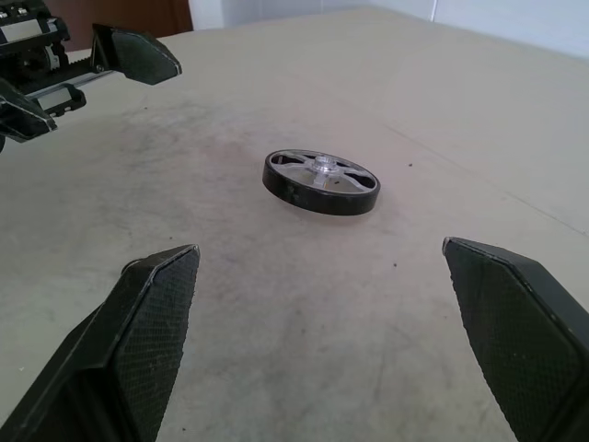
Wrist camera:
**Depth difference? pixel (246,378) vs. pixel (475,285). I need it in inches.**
approx. 2.7 in

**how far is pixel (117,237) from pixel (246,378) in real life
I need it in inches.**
approx. 4.9 in

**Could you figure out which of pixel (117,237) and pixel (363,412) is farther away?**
pixel (117,237)

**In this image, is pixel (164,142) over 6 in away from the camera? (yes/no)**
yes

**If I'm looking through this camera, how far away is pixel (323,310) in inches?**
approx. 7.0 in

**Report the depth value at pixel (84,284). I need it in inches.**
approx. 7.6 in

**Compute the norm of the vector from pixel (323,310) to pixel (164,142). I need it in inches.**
approx. 8.5 in

